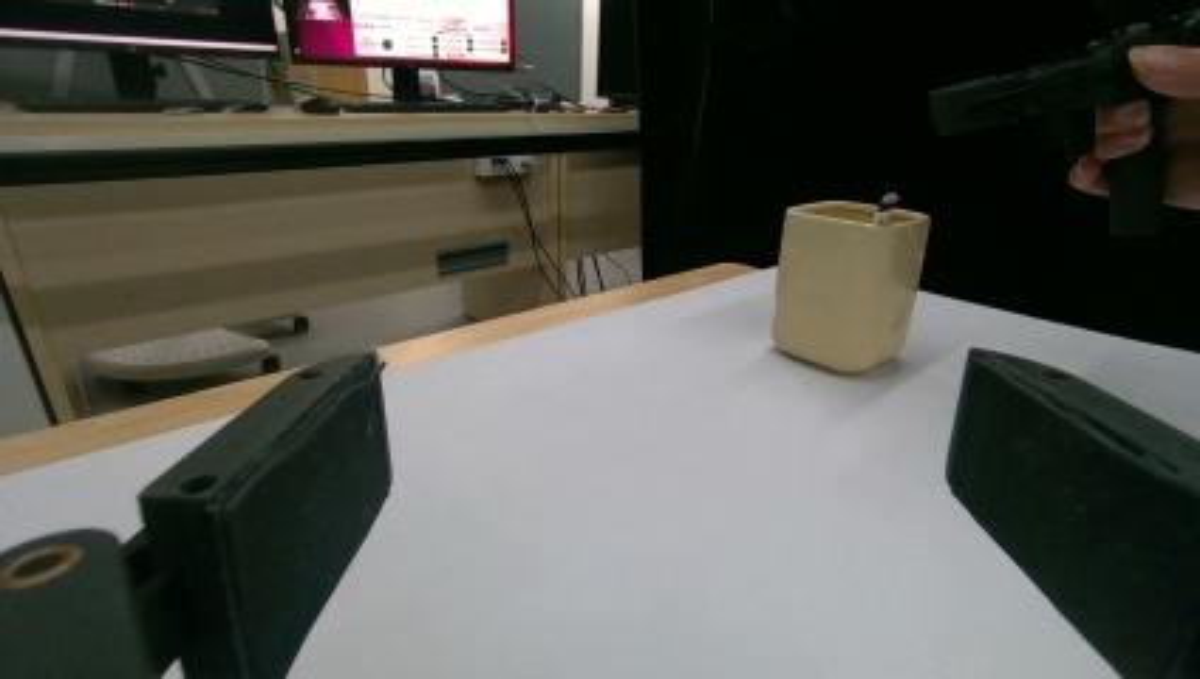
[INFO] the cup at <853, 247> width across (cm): 9.7
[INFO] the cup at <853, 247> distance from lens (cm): 40.3
